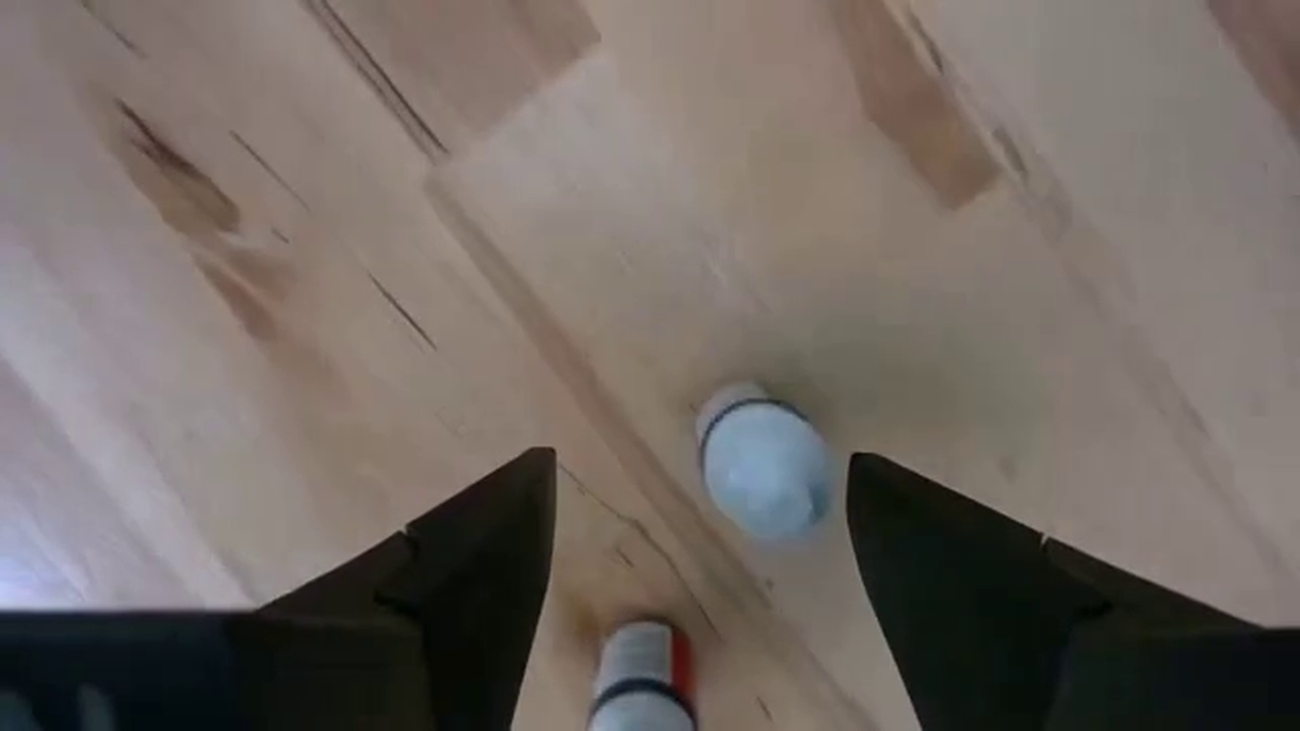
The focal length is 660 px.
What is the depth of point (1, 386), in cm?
13.1
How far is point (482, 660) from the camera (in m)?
0.075
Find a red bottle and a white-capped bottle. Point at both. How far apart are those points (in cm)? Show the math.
Red bottle: pixel (634, 677), depth ≈ 11.1 cm
White-capped bottle: pixel (766, 461), depth ≈ 8.1 cm
Gap across the image ≈ 4.4 cm
Depth gap = 11.1 - 8.1 = 3.0 cm
Distance = sqrt(gap across the image^2 + depth gap^2) = sqrt(4.4^2 + 3.0^2) = 5.3 cm
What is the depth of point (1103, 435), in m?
0.122
